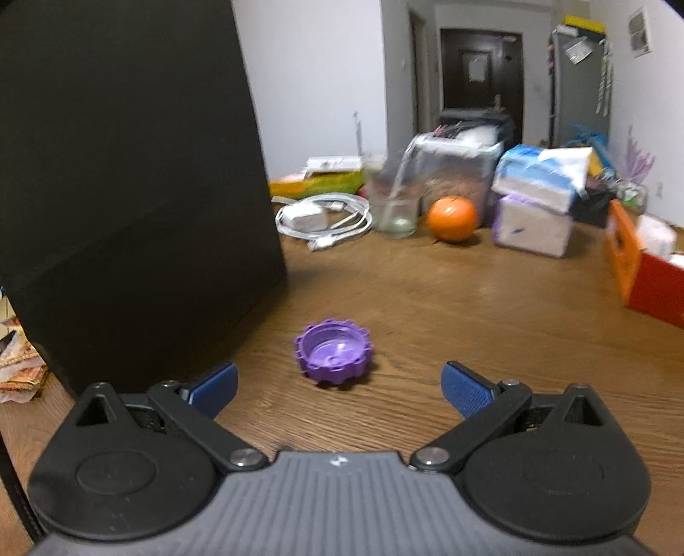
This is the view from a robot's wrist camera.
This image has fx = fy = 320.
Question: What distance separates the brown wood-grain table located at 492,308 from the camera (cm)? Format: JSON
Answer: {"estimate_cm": 27.3}

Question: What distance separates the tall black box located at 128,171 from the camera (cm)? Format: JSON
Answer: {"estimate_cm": 16.1}

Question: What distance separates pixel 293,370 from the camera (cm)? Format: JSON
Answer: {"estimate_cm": 22.8}

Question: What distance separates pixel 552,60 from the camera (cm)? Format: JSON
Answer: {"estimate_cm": 179.3}

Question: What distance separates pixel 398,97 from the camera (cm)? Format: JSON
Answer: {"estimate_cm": 250.9}

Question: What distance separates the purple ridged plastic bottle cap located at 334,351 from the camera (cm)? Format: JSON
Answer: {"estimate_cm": 22.5}

